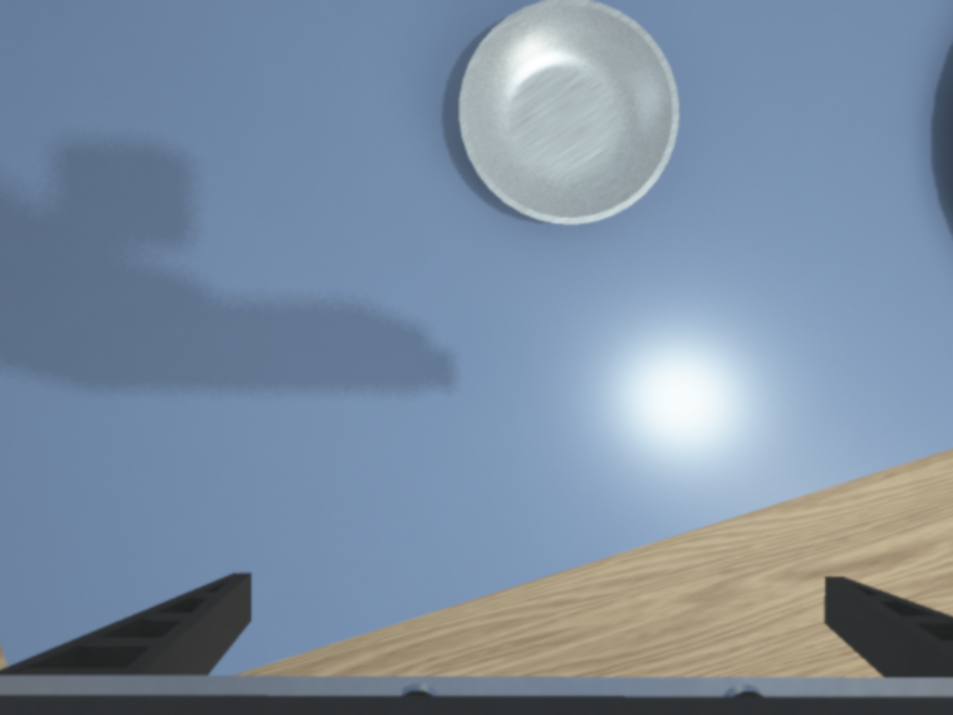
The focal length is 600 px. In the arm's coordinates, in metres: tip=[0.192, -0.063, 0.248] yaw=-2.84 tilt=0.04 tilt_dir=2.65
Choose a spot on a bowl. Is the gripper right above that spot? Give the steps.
Bowl: at (569, 110)
Where the gripper would land: (500, 428)
Offset right in the picture ≈ 0.031 m
Offset up in the picture ≈ 0.155 m
Picture right, in the arm's axes = (cos(yaw), sin(yaw)) = (cos(-2.84), sin(-2.84)) = (-0.955, -0.297)
Picture up, in the arm's axes = (-sin(yaw), cos(yaw)) = (0.297, -0.955)
Move = offset right × picture right + offset up × picture up = 0.031 × (-0.955, -0.297) + 0.155 × (0.297, -0.955) = (0.016, -0.157) m
Target = tip + move = (0.192, -0.063) + (0.016, -0.157) = (0.208, -0.220) m
Length of the move = √(0.016² + (-0.157)²) = 0.158 m
Lined up (within 0.02 m)? 0.158 ≥ 0.02, so no
